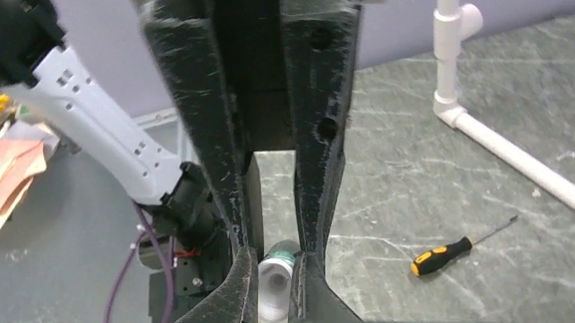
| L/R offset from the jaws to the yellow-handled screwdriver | 17.4 cm to the right. |
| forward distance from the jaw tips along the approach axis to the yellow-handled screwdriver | 22.0 cm. |
